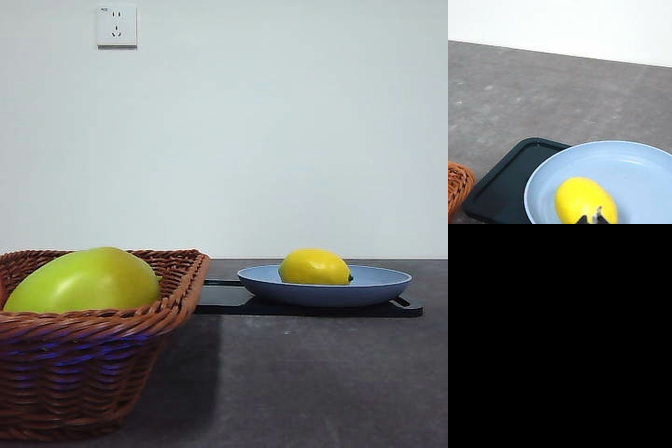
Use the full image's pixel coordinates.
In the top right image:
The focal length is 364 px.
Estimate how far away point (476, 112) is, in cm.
62.5
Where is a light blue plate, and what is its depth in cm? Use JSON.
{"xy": [666, 179], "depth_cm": 44.5}
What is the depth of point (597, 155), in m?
0.479
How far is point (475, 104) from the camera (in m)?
0.647
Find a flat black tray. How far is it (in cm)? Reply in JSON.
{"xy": [501, 188], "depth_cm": 45.8}
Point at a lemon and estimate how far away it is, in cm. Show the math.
Location: (579, 199)
Edges: (555, 204), (613, 200)
Size in pixels = √((613 − 555)² + (204 − 200)²) = 58 px
True size ≈ 5.9 cm
Distance = focal length × true size / size in pixels = 364 × 5.9 / 58 = 37.0 cm
